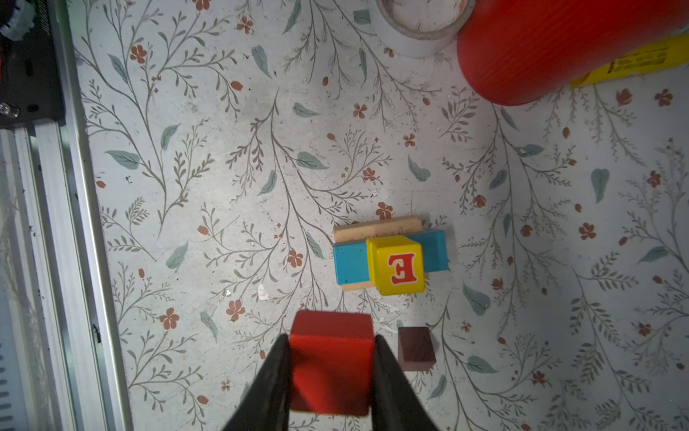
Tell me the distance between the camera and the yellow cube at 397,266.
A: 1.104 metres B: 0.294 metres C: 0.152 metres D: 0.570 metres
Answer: C
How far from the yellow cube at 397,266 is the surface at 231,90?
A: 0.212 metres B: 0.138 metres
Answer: A
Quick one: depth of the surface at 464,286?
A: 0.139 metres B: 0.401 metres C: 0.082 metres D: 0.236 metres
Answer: D
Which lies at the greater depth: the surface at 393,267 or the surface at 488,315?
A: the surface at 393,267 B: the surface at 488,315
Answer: B
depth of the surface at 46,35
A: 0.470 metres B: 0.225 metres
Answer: B
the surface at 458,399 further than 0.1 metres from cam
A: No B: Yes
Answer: B
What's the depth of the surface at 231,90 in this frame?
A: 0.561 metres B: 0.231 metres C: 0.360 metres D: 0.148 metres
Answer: B
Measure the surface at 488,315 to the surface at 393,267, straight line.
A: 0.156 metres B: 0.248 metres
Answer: A
